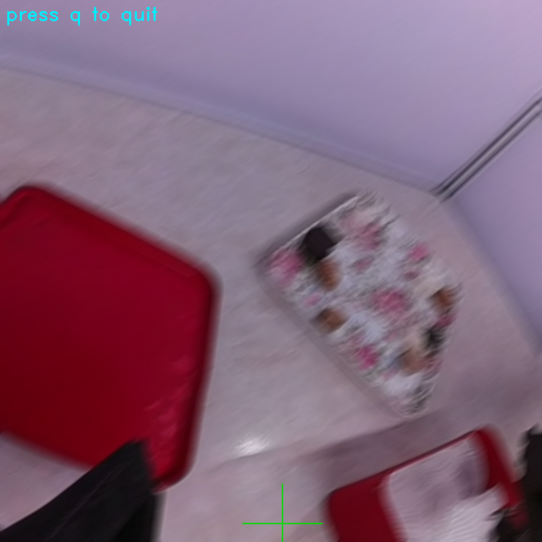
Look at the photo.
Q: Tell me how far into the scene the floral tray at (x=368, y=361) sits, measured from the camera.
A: approximately 42.4 centimetres
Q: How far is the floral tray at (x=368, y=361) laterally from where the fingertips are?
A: right: 3.6 centimetres
